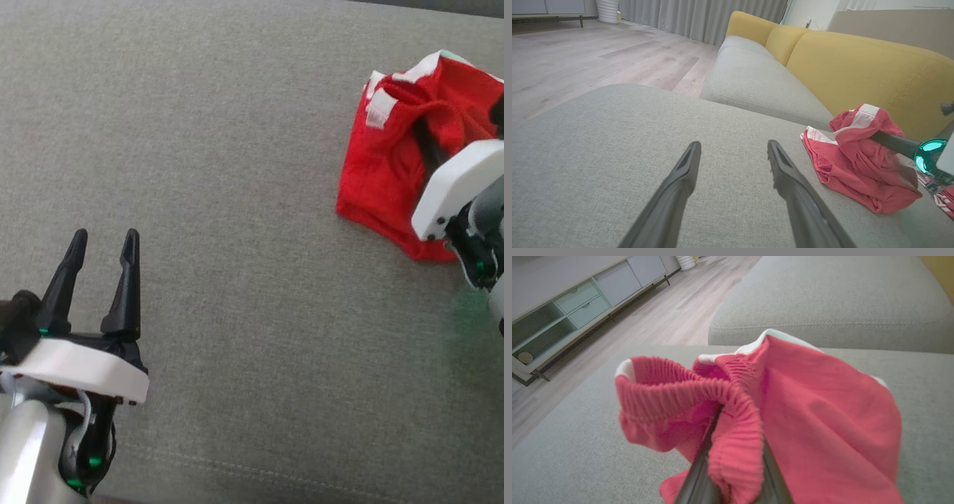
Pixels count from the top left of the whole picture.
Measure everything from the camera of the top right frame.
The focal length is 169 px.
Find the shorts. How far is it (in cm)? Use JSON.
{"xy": [857, 171], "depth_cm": 26.5}
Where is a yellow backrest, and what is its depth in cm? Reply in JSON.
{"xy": [857, 69], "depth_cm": 70.9}
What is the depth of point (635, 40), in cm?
213.8
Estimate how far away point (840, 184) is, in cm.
25.8
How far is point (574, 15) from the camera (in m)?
1.822
